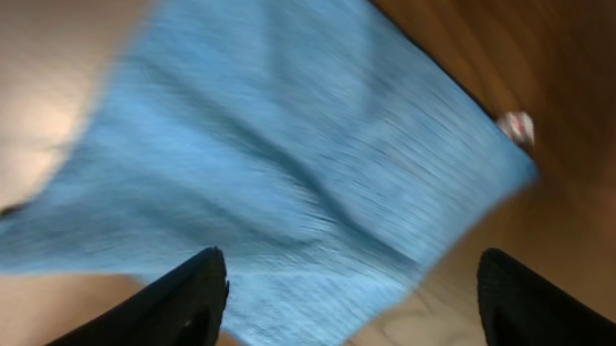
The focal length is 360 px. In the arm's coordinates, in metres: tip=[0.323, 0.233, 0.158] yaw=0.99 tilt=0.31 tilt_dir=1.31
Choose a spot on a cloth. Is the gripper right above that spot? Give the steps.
Cloth: pixel (288, 145)
Spot straight below the gripper: (278, 119)
Error right in the image ≈ 0.006 m
Error up in the image ≈ -0.020 m
Image right, in the arm's axes = (cos(yaw), sin(yaw)) = (cos(0.99), sin(0.99)) = (0.549, 0.836)
Image up, in the arm's axes = (-sin(yaw), cos(yaw)) = (-0.836, 0.549)
Move = error right × image right + error up × image up = 0.006 × (0.549, 0.836) + (-0.020) × (-0.836, 0.549) = (0.020, -0.006) m
Target = tip + move = (0.323, 0.233) + (0.020, -0.006) = (0.343, 0.227) m
Length of the move = √(0.020² + (-0.006)²) = 0.021 m
Lined up (within 0.02 m)? 0.021 ≥ 0.02, so no
